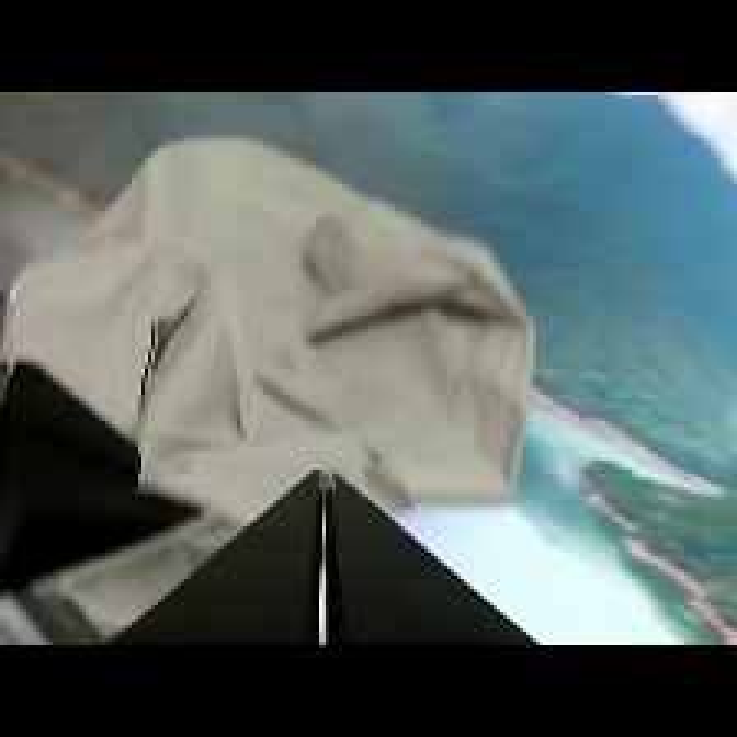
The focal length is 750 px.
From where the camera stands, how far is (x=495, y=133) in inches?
21.98

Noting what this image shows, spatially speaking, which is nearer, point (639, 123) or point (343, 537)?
point (343, 537)

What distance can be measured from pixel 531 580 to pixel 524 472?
0.07 meters

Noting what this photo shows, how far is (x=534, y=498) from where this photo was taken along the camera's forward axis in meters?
0.46

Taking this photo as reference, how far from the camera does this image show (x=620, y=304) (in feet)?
1.57

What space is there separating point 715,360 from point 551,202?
155mm

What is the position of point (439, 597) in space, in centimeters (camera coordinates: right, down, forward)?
(1.6, 2.6, 10.3)

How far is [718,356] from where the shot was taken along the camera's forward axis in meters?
0.45

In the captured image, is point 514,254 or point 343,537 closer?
point 343,537

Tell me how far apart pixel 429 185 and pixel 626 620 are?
1.084 feet

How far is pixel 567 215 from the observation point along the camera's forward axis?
51.3 centimetres

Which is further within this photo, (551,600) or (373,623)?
(551,600)

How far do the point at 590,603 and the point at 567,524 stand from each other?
0.05 metres

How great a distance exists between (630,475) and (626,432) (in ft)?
0.09

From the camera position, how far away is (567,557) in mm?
438

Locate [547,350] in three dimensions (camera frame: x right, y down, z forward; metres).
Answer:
(0.146, -0.038, 0.485)

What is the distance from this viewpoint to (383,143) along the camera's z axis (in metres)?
0.59

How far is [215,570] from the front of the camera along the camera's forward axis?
0.12 meters

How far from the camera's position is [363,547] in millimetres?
122

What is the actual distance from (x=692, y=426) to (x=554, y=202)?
182 millimetres

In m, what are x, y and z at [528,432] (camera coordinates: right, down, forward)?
(0.130, 0.015, 0.470)
